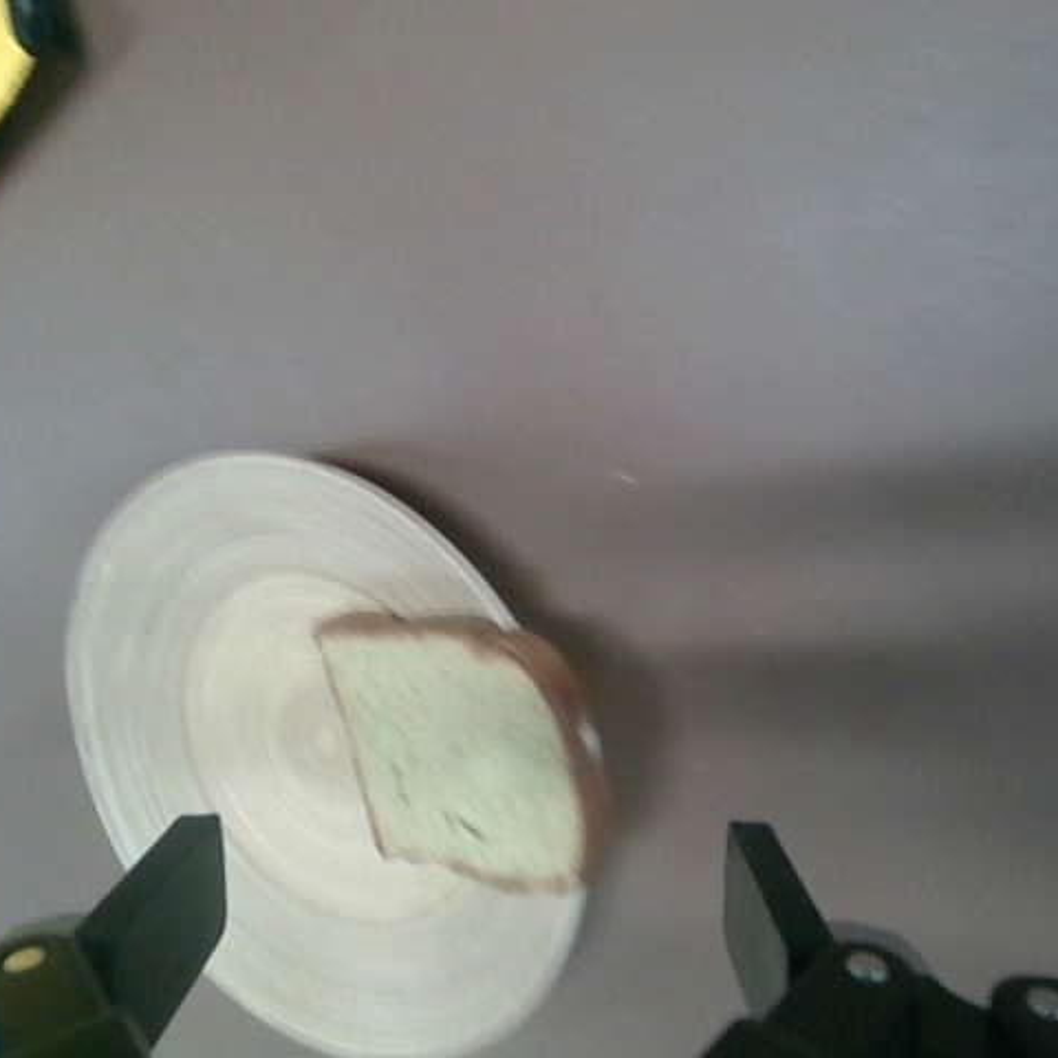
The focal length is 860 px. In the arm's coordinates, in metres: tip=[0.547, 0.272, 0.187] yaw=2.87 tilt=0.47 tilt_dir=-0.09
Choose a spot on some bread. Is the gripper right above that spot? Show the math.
Bread: at (477, 754)
Going straight down, the gripper lands at: (725, 596)
Error right in the image ~ -0.081 m
Error up in the image ~ -0.058 m
Image right, in the arm's axes = (cos(yaw), sin(yaw)) = (cos(2.87), sin(2.87)) = (-0.963, 0.268)
Image up, in the arm's axes = (-sin(yaw), cos(yaw)) = (-0.268, -0.963)
Move = error right * image right + error up * image up = -0.081 * (-0.963, 0.268) + (-0.058) * (-0.268, -0.963) = (0.094, 0.034) m
Target = tip + move = (0.547, 0.272) + (0.094, 0.034) = (0.641, 0.306) m
Distance to move = sqrt(0.094**2 + 0.034**2) = 0.100 m
Lined up (within 0.02 m)? 0.100 >= 0.02, so no
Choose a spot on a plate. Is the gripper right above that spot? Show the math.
Plate: at (364, 953)
Going straight down, the gripper lands at: (725, 596)
Error right in the image ~ -0.173 m
Error up in the image ~ -0.202 m
Image right, in the arm's axes = (cos(yaw), sin(yaw)) = (cos(2.87), sin(2.87)) = (-0.963, 0.268)
Image up, in the arm's axes = (-sin(yaw), cos(yaw)) = (-0.268, -0.963)
Move = error right * image right + error up * image up = -0.173 * (-0.963, 0.268) + (-0.202) * (-0.268, -0.963) = (0.221, 0.148) m
Target = tip + move = (0.547, 0.272) + (0.221, 0.148) = (0.768, 0.420) m
Distance to move = sqrt(0.221**2 + 0.148**2) = 0.266 m
Lined up (within 0.02 m)? 0.266 >= 0.02, so no
